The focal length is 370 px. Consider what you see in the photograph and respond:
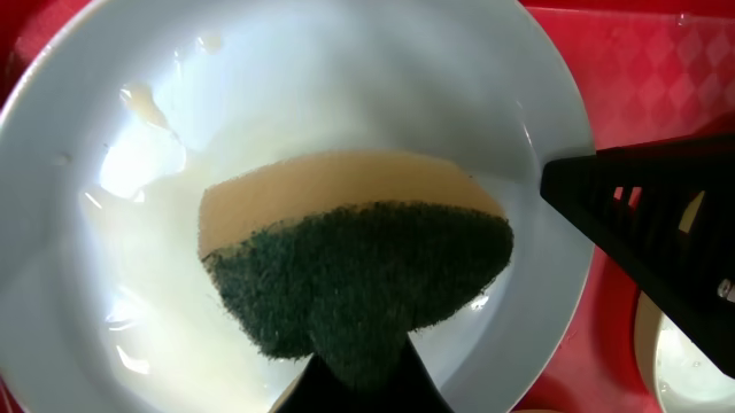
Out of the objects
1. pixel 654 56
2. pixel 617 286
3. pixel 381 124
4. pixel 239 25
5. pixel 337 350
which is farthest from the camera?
pixel 617 286

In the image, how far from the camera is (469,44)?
120 mm

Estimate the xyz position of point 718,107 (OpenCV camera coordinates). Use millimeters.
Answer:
(162, -46, 171)

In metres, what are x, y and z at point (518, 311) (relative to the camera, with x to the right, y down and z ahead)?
(0.064, 0.044, 0.158)

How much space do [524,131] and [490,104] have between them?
0.016 m

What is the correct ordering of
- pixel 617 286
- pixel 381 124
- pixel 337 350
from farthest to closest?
pixel 617 286 → pixel 381 124 → pixel 337 350

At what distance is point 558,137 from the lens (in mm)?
130

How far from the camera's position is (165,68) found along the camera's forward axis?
10.3 centimetres

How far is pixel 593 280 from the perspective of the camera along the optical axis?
176mm

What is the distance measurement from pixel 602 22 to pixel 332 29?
0.106 meters

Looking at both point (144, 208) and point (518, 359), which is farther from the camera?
point (518, 359)

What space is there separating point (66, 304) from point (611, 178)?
17.1cm

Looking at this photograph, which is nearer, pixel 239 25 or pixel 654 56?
pixel 239 25

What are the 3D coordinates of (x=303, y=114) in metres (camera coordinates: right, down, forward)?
(-0.020, -0.029, 0.117)

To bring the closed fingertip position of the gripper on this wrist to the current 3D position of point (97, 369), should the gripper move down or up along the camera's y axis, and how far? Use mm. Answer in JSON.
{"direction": "down", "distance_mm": 18}

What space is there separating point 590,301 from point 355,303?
162 millimetres

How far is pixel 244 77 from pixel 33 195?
64mm

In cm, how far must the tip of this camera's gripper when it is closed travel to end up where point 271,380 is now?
6.3

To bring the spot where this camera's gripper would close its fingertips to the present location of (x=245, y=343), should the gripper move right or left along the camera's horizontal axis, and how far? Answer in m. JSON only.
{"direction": "left", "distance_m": 0.043}

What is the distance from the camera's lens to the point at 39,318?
0.104 m

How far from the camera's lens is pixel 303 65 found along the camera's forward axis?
11.3 cm

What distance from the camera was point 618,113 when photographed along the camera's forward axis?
15.5 cm

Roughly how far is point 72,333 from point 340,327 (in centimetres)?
9.9

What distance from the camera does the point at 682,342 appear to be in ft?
0.658

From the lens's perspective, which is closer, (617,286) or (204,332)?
(204,332)

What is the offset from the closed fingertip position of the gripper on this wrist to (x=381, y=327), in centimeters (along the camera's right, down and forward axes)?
(0.3, -1.3, -3.0)

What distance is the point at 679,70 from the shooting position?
0.159 m
